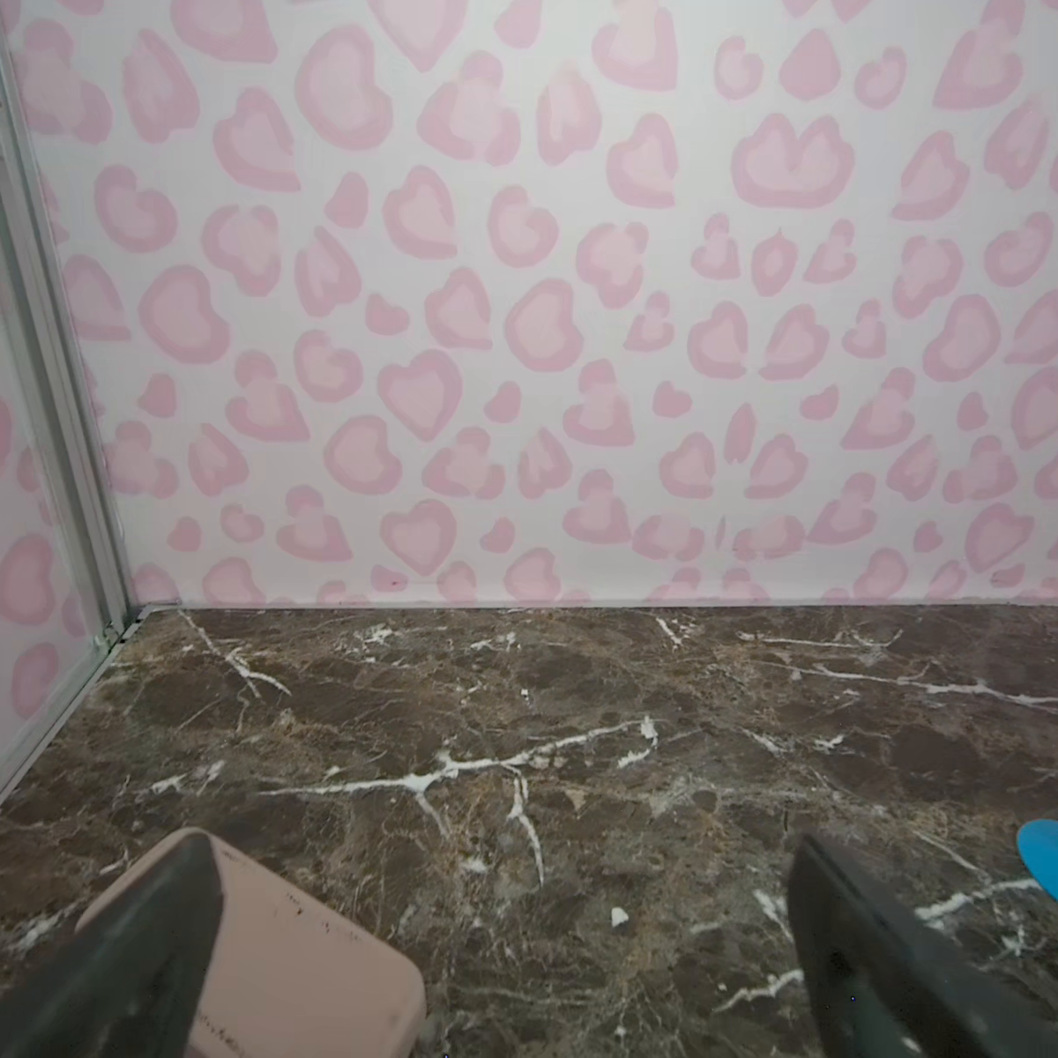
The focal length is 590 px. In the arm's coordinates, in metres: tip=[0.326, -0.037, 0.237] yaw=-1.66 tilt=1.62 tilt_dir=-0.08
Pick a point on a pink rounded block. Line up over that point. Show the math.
Pink rounded block: at (296, 961)
Going straight down, the gripper lands: below the picture
Offset right in the picture ≈ -0.081 m
Offset up in the picture ≈ 0.105 m
Picture right, in the arm's axes = (cos(yaw), sin(yaw)) = (cos(-1.66), sin(-1.66)) = (-0.089, -0.996)
Picture up, in the arm's axes = (-sin(yaw), cos(yaw)) = (0.996, -0.089)
Move = offset right × picture right + offset up × picture up = -0.081 × (-0.089, -0.996) + 0.105 × (0.996, -0.089) = (0.112, 0.071) m
Target = tip + move = (0.326, -0.037) + (0.112, 0.071) = (0.438, 0.034) m
Distance to move = √(0.112² + 0.071²) = 0.133 m
Lined up before the move (within 0.02 m)? 0.133 ≥ 0.02, so no
